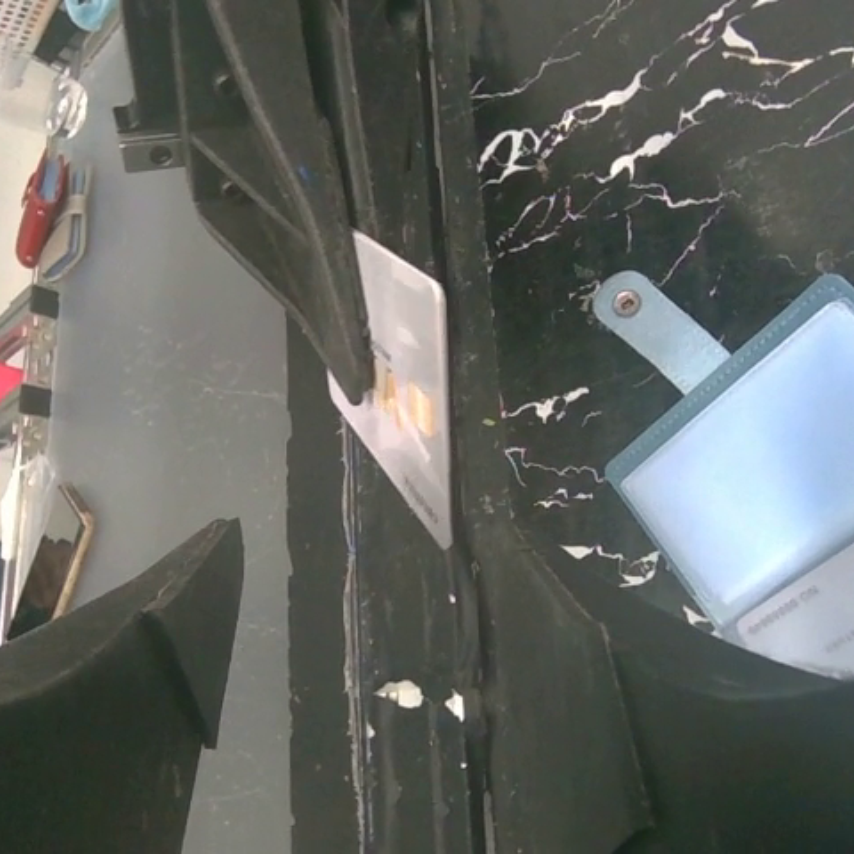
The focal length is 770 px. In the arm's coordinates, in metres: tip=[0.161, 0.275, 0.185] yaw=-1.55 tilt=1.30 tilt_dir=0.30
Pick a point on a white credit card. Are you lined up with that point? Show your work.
White credit card: pixel (399, 418)
Spot straight below the gripper: (705, 595)
Gap right in the picture ≈ 0.003 m
Gap up in the picture ≈ 0.024 m
Picture right, in the arm's axes = (cos(yaw), sin(yaw)) = (cos(-1.55), sin(-1.55)) = (0.021, -1.000)
Picture up, in the arm's axes = (-sin(yaw), cos(yaw)) = (1.000, 0.021)
Move = gap right × picture right + gap up × picture up = 0.003 × (0.021, -1.000) + 0.024 × (1.000, 0.021) = (0.024, -0.002) m
Goal = tip + move = (0.161, 0.275) + (0.024, -0.002) = (0.185, 0.273) m
Length of the move = √(0.024² + (-0.002)²) = 0.024 m
Lined up (within 0.02 m)? 0.024 ≥ 0.02, so no
